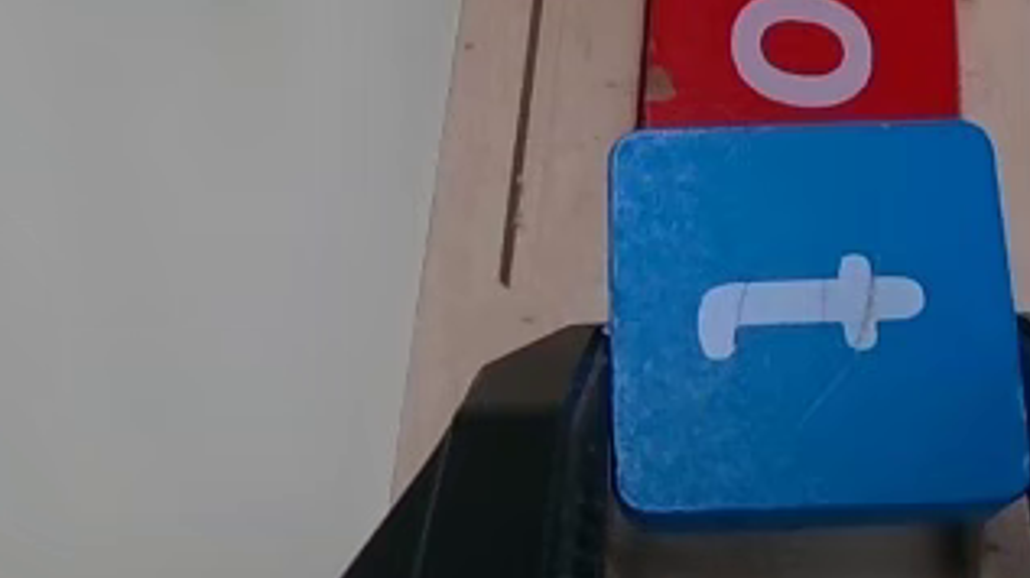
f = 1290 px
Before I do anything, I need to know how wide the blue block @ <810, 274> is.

About 3.0 centimetres.

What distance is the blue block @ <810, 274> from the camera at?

About 9.7 centimetres.

